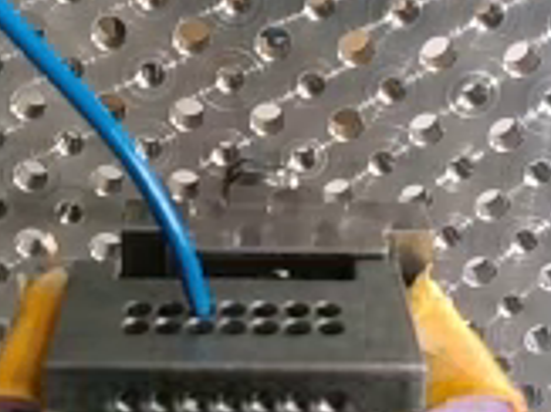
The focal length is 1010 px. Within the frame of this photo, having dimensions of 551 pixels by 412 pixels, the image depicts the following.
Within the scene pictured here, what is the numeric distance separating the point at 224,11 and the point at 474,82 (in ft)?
0.212

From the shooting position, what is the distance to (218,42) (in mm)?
245

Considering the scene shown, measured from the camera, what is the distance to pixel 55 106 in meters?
0.251

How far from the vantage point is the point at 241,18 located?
0.242 meters

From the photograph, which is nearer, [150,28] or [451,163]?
[150,28]

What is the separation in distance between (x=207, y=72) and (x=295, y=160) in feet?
0.107

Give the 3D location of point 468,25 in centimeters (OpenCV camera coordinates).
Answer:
(4.6, -4.3, 24.5)

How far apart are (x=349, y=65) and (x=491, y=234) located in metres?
0.061

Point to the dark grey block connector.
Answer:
(228, 332)

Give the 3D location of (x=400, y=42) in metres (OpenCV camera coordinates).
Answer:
(0.030, -0.040, 0.247)

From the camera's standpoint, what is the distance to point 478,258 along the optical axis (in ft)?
0.902

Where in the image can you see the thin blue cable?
[8, 28]

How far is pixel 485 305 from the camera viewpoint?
0.282 m

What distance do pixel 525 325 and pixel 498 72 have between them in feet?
0.246

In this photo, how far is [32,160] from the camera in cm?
25.9

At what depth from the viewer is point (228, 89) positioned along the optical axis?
0.824ft

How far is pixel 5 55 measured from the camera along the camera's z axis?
0.245 metres
